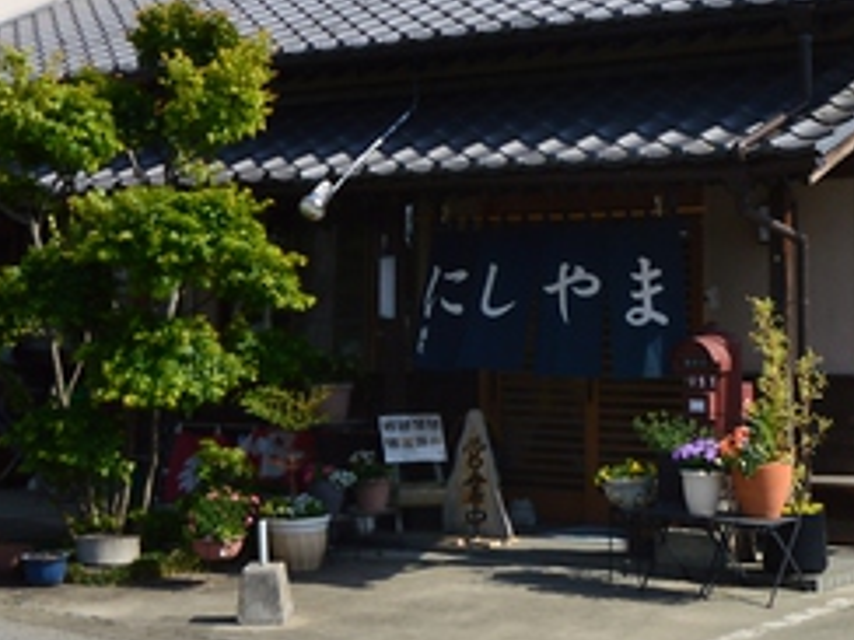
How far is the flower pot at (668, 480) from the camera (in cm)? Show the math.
Endpoints: (669, 453), (670, 506)
True span ≈ 34.5 cm
Span in the image = √((670 - 669)² + (506 - 453)²) = 53 px
Focal length ≈ 1750 px
Depth = focal length · true span / span in the image = 1750 · 34.5 / 53 = 1139.2 cm
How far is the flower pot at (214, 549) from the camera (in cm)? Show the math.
Endpoints: (192, 550), (243, 546)
True span ≈ 36.5 cm
Span in the image = √((243 - 192)² + (550 - 546)²) = 51 px
Depth = focal length · true span / span in the image = 1750 · 36.5 / 51 = 1252.5 cm
